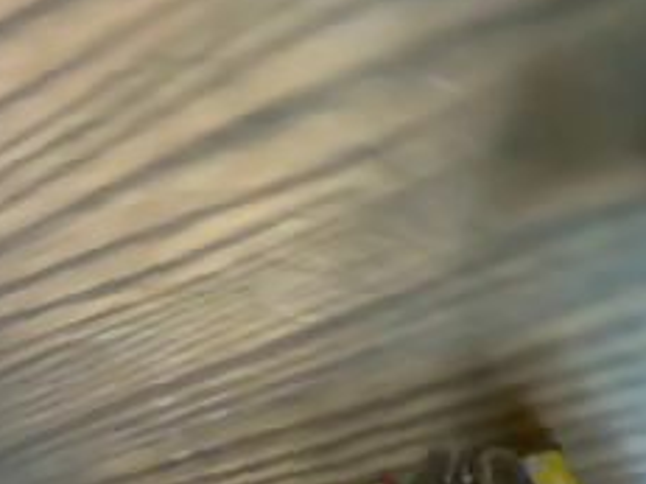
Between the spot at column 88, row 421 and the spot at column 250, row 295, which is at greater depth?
the spot at column 88, row 421
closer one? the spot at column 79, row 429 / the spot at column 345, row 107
the spot at column 345, row 107
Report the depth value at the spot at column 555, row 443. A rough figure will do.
~14 cm
